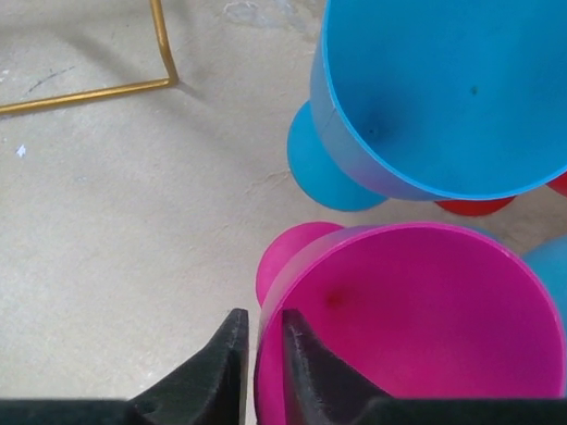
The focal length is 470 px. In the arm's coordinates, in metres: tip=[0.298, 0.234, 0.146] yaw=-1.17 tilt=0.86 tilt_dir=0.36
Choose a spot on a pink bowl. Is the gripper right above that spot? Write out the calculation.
Pink bowl: pixel (419, 299)
Where the gripper would land: (264, 316)
Offset right in the picture ≈ 0.058 m
Offset up in the picture ≈ 0.003 m
Picture right, in the arm's axes = (cos(yaw), sin(yaw)) = (cos(-1.17), sin(-1.17)) = (0.390, -0.921)
Picture up, in the arm's axes = (-sin(yaw), cos(yaw)) = (0.921, 0.390)
Move = offset right · picture right + offset up · picture up = 0.058 · (0.390, -0.921) + 0.003 · (0.921, 0.390) = (0.025, -0.052) m
Goal = tip + move = (0.298, 0.234) + (0.025, -0.052) = (0.323, 0.182) m
Distance to move = √(0.025² + (-0.052)²) = 0.058 m
Lined up (within 0.02 m)? 0.058 ≥ 0.02, so no
